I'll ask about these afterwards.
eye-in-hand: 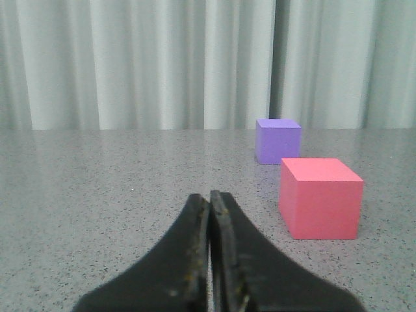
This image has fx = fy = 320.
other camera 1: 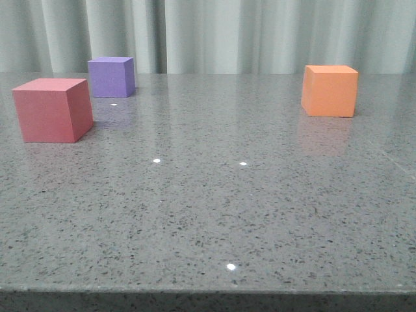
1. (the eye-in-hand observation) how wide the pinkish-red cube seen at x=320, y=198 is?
About 3.2 inches across.
